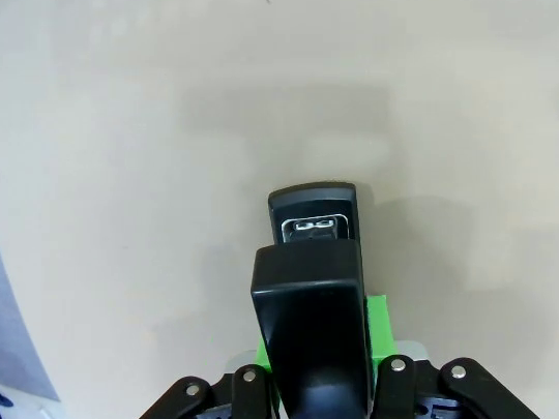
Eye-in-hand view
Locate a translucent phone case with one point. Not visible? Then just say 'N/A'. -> N/A
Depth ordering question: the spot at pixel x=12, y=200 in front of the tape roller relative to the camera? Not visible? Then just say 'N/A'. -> N/A
Would the spot at pixel x=238, y=186 be more than 20 cm from the camera in this shot? -> no
Could you figure out which of the black stapler and the spot at pixel x=99, y=8 is farther away? Not visible? Then just say 'N/A'. -> spot at pixel x=99, y=8
How far is the spot at pixel x=231, y=171 from where the picture was taken? Give it in cm. -> 14.4
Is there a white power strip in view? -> no
